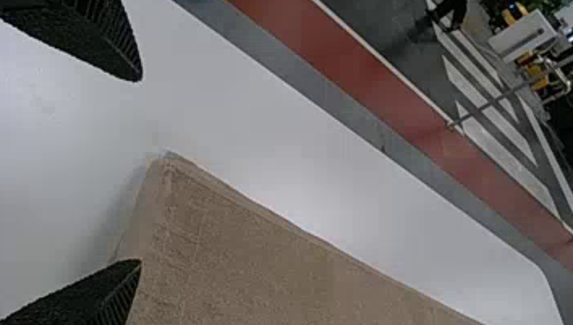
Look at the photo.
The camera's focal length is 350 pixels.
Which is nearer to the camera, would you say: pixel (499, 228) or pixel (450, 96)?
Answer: pixel (499, 228)
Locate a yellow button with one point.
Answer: This photo doesn't show any yellow button.
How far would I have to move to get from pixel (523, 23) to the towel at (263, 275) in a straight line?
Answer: 798 cm
